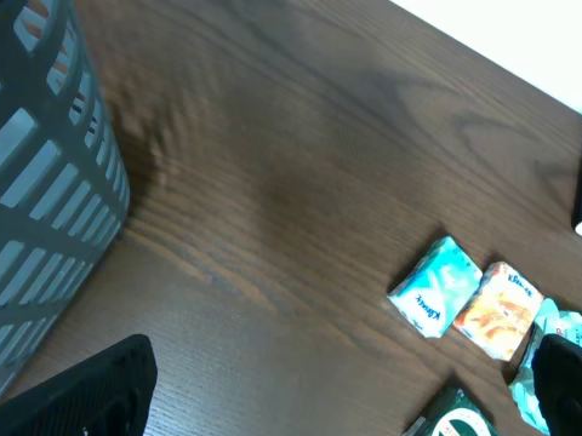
What about the grey slatted basket near (40,194), within 0.08 m of the jaw tips? Format: JSON Answer: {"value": false}
